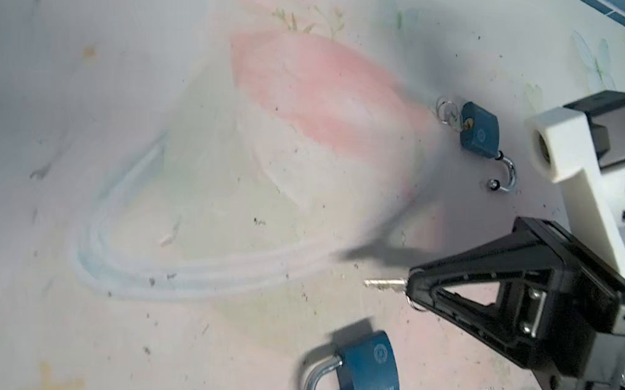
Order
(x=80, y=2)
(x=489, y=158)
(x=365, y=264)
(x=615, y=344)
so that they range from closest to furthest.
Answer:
(x=615, y=344) < (x=80, y=2) < (x=365, y=264) < (x=489, y=158)

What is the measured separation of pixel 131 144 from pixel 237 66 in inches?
2.99

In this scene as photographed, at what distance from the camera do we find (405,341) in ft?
0.913

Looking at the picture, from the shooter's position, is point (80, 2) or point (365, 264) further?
point (365, 264)

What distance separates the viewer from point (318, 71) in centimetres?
27.9

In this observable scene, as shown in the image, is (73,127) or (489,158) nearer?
(73,127)

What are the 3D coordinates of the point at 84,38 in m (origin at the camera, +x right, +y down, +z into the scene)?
(-0.110, -0.070, 0.206)

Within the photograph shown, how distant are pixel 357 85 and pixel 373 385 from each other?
18.5cm

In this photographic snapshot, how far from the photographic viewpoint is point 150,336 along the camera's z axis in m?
0.197

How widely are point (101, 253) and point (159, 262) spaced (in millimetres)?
25

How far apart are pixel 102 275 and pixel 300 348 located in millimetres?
110

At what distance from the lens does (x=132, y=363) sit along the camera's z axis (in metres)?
0.192

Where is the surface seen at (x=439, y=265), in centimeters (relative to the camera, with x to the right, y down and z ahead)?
(7.3, 3.8, 23.4)

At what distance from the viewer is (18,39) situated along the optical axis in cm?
19.2

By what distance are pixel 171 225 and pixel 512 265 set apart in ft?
0.586

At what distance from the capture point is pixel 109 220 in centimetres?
19.7

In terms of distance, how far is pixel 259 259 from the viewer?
0.765 ft

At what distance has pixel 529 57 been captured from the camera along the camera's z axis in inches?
17.28

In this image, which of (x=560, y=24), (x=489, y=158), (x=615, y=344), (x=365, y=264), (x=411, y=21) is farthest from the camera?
(x=560, y=24)

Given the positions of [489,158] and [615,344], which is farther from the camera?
[489,158]

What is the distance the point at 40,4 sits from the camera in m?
0.199

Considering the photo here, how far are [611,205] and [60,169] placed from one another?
264mm

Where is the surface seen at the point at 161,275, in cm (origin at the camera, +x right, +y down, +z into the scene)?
(-7.3, 3.7, 20.5)
